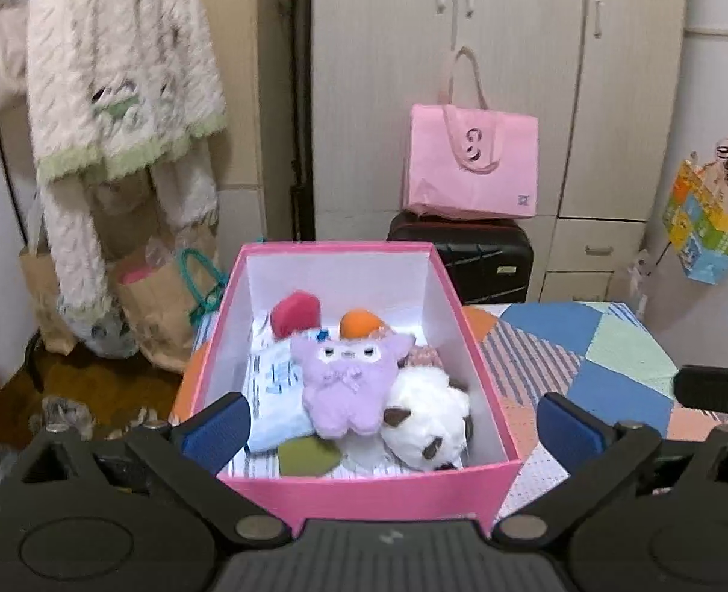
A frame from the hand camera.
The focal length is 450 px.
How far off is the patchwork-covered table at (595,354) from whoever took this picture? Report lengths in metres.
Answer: 0.48 m
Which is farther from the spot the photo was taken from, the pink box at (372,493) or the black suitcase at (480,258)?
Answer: the black suitcase
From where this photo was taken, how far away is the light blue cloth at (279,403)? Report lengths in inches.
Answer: 14 in
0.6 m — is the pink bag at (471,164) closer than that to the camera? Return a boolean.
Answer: false
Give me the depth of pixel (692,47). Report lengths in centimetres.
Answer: 89 cm
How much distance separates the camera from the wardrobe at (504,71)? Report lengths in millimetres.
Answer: 987 mm
